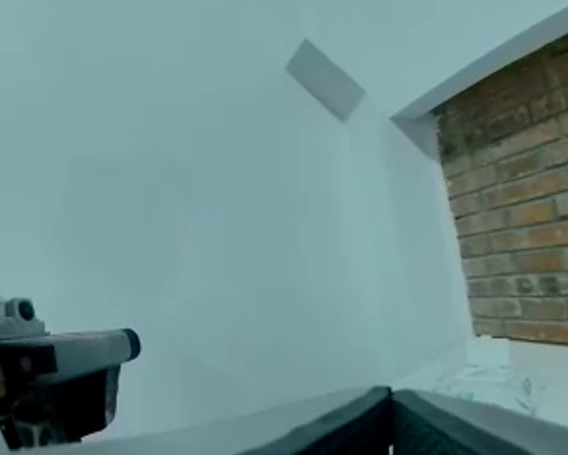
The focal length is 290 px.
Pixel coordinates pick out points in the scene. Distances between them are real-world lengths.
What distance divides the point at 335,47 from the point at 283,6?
0.289 meters

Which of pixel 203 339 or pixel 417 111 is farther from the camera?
pixel 417 111

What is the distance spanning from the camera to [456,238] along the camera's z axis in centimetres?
73.6

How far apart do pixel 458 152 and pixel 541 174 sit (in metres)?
0.257

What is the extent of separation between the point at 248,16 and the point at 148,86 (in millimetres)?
373

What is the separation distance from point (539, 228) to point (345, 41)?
0.726m

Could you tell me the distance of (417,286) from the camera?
2.240 feet

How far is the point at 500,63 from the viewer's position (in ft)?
1.575

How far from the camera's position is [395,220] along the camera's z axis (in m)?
0.701

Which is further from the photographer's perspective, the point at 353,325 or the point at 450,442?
the point at 353,325

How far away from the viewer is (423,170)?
0.758 meters

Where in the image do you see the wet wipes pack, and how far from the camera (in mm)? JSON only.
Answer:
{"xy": [495, 376], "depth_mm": 374}

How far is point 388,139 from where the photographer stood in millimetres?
748

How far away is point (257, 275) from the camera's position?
677mm

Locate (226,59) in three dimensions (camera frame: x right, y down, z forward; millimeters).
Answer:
(-176, -454, 787)

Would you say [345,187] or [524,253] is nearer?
[524,253]

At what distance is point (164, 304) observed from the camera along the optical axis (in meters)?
0.617

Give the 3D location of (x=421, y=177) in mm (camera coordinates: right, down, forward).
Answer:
(372, -145, 751)
